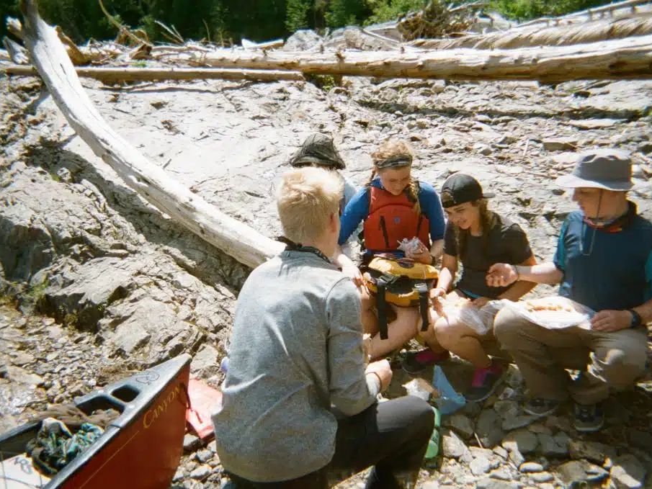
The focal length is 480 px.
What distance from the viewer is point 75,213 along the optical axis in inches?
202

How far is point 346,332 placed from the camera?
1830 mm

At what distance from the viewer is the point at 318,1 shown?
22280 millimetres

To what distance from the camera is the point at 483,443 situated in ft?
9.54

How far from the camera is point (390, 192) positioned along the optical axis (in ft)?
11.5

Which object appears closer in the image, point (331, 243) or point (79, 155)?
point (331, 243)

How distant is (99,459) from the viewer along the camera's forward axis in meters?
2.13

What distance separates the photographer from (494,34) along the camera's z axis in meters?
7.84

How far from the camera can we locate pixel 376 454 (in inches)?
83.0

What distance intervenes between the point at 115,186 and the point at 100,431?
4034mm

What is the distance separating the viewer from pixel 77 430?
243cm

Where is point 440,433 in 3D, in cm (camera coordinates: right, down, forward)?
(70, 115, 291)

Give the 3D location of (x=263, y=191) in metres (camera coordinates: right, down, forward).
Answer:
(-0.73, -0.61, 5.52)

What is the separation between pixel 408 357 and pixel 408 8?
17.1 meters

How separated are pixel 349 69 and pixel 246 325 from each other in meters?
7.50

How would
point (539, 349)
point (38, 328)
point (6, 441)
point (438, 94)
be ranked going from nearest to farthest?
point (6, 441), point (539, 349), point (38, 328), point (438, 94)

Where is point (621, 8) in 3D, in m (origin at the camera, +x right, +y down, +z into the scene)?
(4.82, -3.85, 7.81)

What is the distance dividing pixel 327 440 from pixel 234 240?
2.78 metres

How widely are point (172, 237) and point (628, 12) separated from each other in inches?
285

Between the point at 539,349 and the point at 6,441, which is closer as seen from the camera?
the point at 6,441

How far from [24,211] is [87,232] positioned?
0.85 meters

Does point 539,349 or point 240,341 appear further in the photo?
point 539,349

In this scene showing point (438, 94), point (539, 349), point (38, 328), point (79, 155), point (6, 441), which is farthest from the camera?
point (438, 94)
